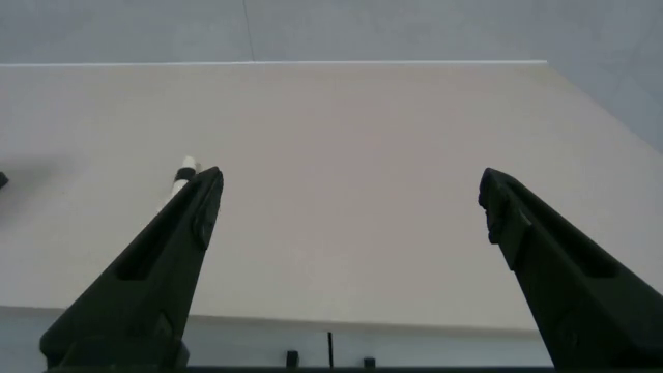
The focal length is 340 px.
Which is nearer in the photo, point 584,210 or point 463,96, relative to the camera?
point 584,210

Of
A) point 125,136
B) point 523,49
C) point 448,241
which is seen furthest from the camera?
point 523,49

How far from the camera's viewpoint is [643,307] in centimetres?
6.6

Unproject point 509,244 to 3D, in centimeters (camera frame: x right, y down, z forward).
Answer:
(5.5, 1.8, 10.3)

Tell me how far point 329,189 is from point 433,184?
0.128 m

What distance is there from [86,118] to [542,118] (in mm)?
730

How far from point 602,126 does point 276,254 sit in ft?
1.678

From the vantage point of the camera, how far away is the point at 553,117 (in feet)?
1.695

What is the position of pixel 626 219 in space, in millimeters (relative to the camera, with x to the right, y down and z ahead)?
(329, 36, 370)

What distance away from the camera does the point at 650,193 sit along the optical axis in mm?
399

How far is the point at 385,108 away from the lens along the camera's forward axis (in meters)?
0.540

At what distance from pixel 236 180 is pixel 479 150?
1.071 ft

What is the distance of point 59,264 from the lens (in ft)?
1.147

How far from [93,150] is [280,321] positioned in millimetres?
392

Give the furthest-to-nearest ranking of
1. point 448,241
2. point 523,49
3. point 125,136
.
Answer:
point 523,49
point 125,136
point 448,241

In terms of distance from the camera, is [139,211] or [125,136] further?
[125,136]

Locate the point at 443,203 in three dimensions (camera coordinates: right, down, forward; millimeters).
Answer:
(133, 20, 393)

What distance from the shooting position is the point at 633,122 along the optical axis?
74.6 cm

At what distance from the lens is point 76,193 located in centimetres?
42.5

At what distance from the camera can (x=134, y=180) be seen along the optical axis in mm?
435

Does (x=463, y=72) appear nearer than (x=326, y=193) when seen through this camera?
No

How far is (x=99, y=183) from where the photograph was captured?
1.428ft

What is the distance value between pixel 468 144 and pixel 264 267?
0.324 m
